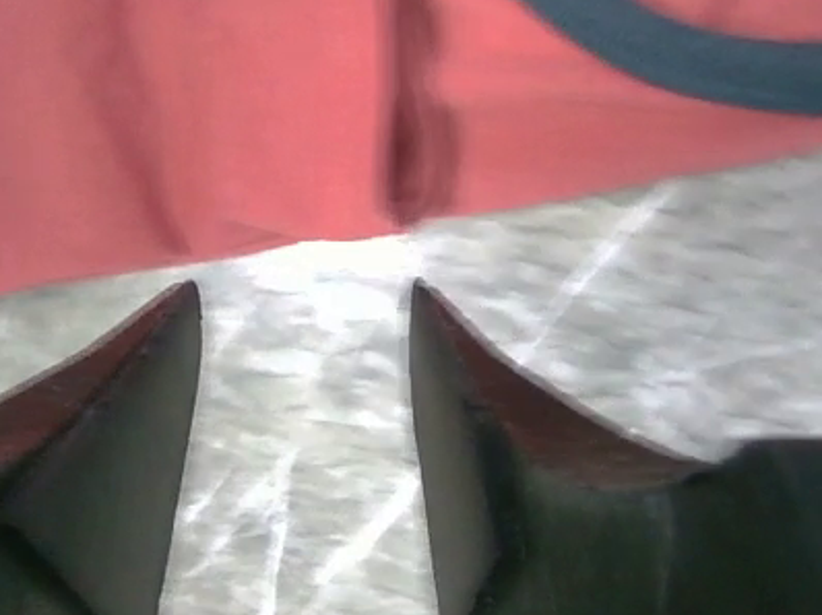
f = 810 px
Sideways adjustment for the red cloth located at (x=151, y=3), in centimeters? left 5.1 cm
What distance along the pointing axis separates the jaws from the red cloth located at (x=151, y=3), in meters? approx. 0.127 m
